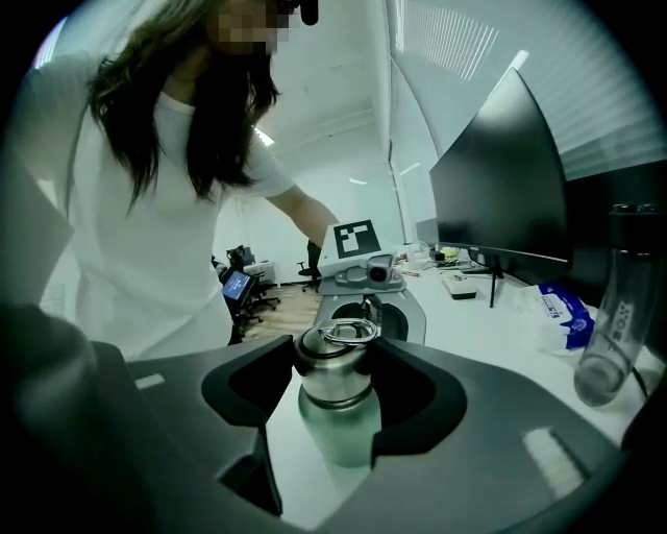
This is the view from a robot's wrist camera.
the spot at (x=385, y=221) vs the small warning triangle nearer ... Not in frame.
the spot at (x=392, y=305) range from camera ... 15.2 cm.
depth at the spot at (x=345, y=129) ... 281.9 cm.
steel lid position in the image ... (x=336, y=366)
